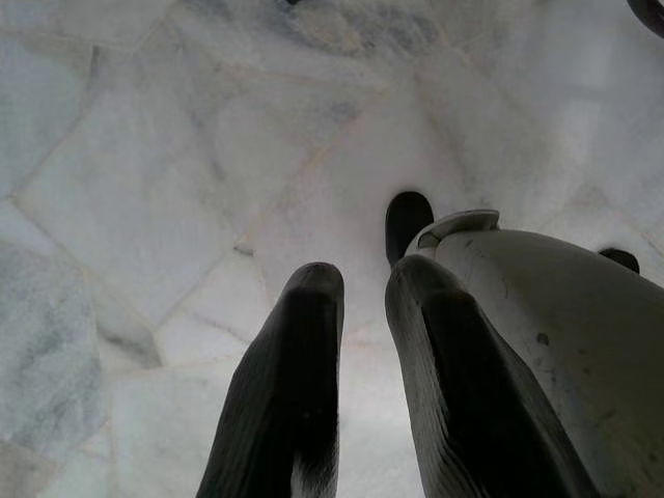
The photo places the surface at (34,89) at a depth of 0.658 meters.
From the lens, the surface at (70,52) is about 0.648 meters away.
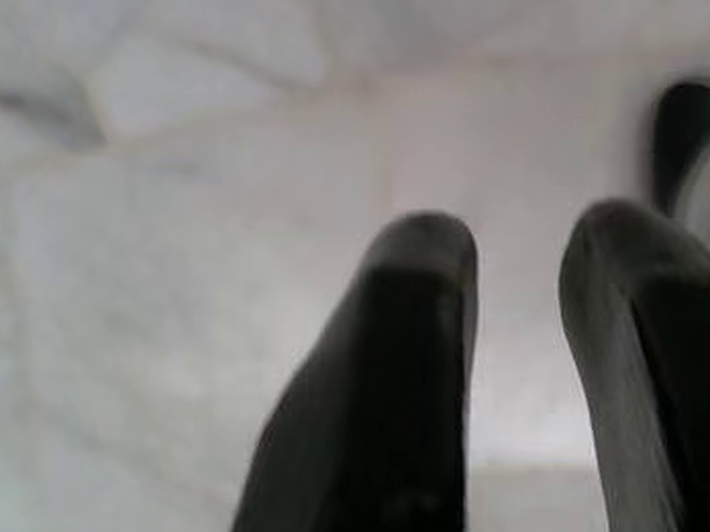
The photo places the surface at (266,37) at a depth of 0.648 meters.
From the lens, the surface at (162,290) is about 0.713 meters away.
